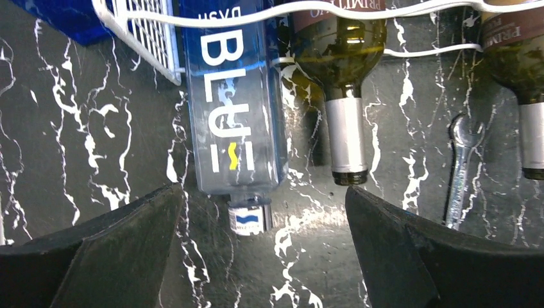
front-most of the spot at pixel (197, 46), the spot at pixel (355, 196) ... the spot at pixel (355, 196)
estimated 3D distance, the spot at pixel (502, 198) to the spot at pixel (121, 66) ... 408 mm
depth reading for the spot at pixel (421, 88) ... 279 mm
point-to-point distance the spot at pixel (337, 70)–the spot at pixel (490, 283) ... 175 mm
